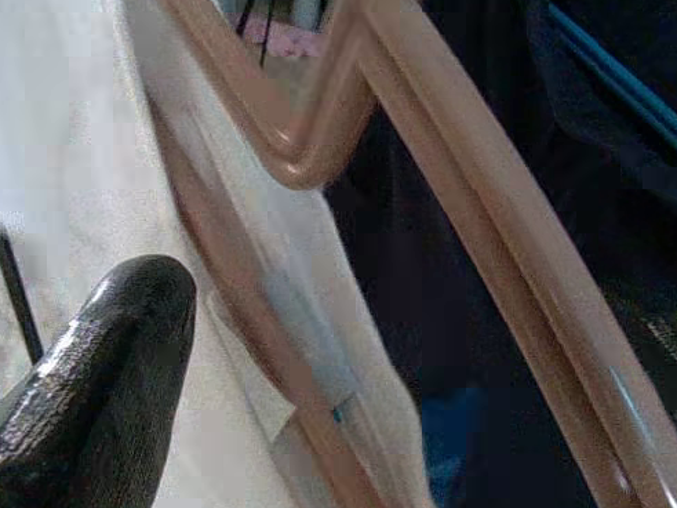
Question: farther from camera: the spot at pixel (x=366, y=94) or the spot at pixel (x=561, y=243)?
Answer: the spot at pixel (x=366, y=94)

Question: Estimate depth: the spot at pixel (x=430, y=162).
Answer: 3.5in

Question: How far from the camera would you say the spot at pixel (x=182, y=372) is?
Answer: 3.5in

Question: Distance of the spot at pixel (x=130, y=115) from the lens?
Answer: 5.7in

